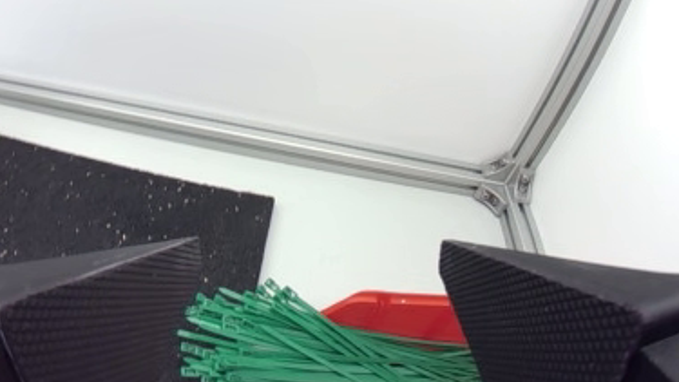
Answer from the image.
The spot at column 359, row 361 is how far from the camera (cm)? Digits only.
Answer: 36.1
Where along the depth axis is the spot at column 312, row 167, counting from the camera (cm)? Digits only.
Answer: 62.2
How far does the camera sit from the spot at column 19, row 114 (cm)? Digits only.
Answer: 54.2
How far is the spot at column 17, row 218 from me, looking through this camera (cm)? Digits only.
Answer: 41.5
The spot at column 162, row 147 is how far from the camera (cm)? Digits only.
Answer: 58.0
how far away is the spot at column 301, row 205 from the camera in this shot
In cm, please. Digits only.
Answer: 56.8
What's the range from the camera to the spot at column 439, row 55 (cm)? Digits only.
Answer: 52.5
